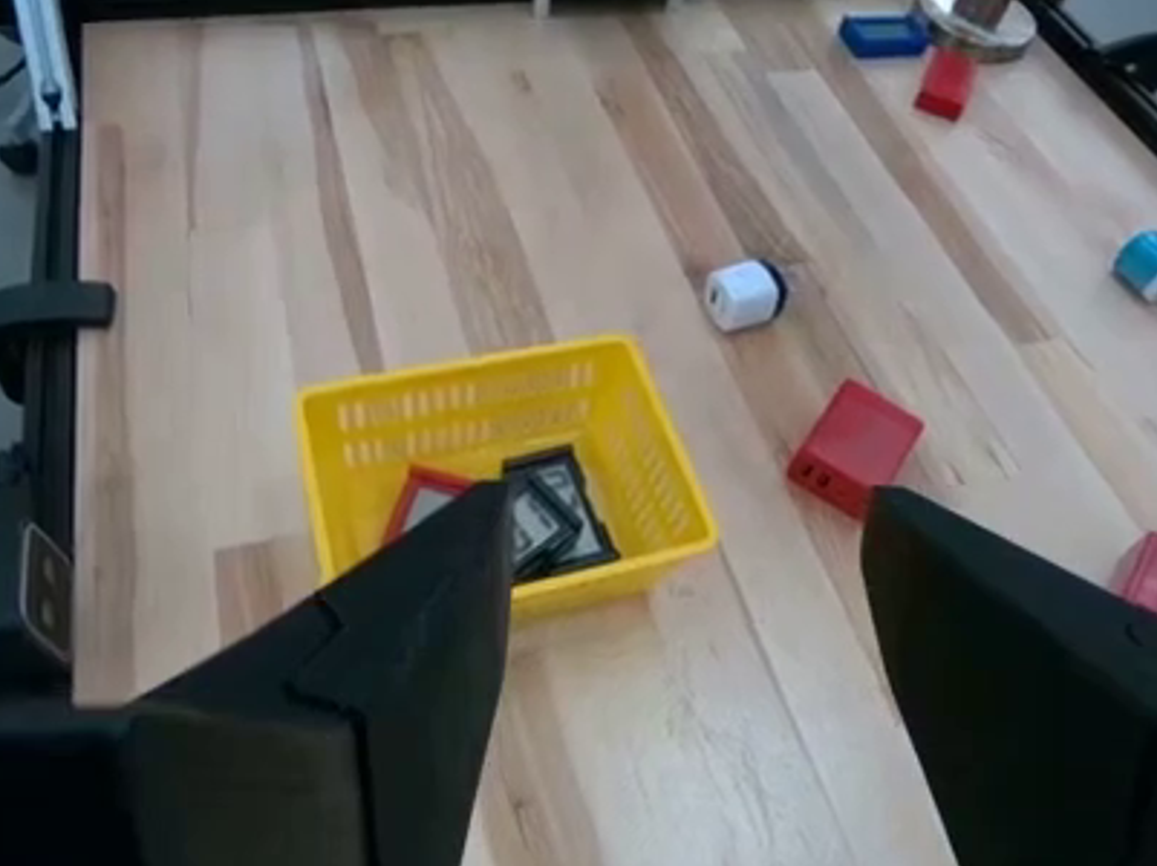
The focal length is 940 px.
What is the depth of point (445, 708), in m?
0.077
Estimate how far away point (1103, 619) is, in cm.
7.2
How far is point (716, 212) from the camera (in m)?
0.584
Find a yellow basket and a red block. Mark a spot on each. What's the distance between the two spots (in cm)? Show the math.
Yellow basket: pixel (451, 417), depth: about 42.6 cm
Red block: pixel (864, 440), depth: about 45.2 cm
Difference across the image: about 19.6 cm
Depth difference = 45.2 - 42.6 = 2.6 cm
Straight-line distance = sqrt(difference across the image^2 + depth difference^2) = sqrt(19.6^2 + 2.6^2) = 19.8 cm
